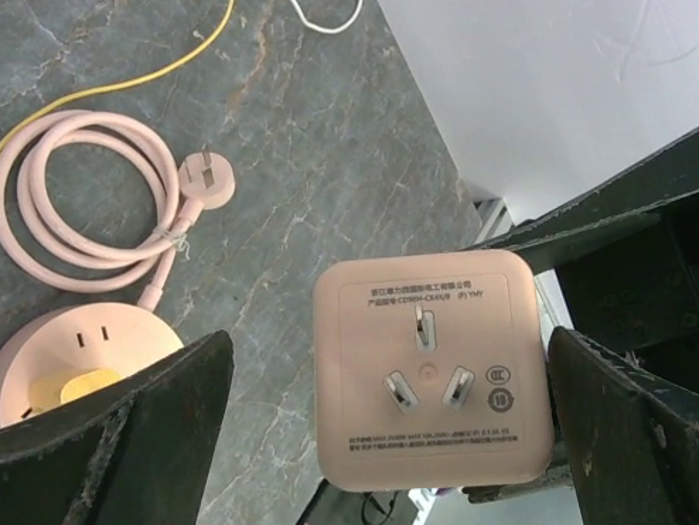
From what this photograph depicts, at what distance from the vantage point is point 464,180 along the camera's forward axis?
704 mm

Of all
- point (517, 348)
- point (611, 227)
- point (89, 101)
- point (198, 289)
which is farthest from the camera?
point (198, 289)

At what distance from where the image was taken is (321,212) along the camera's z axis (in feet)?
1.558

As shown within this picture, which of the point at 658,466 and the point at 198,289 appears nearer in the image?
the point at 658,466

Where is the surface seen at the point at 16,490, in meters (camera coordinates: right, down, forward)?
(-0.037, 0.025, 0.064)

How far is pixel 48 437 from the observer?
0.077m

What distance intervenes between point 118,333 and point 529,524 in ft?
1.888

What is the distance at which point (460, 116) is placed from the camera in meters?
0.647

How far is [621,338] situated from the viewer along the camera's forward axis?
197 millimetres

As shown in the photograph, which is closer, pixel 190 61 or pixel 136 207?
pixel 136 207

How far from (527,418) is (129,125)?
11.79 inches

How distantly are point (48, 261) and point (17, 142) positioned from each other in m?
0.065

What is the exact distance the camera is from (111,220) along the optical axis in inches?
13.64

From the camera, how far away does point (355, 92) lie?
1.718 feet

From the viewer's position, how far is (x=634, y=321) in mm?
193

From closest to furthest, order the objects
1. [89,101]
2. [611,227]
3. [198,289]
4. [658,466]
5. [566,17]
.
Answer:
[658,466] < [611,227] < [89,101] < [198,289] < [566,17]

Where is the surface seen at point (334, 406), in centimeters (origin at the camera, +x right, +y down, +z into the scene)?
(-0.3, 3.5, 13.4)

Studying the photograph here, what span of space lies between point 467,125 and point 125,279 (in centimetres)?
44.8

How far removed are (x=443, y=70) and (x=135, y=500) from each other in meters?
0.604

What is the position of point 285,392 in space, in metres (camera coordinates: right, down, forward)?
(-0.048, 0.099, 0.426)

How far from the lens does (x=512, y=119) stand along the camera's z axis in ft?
2.031

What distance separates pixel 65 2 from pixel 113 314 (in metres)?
0.189
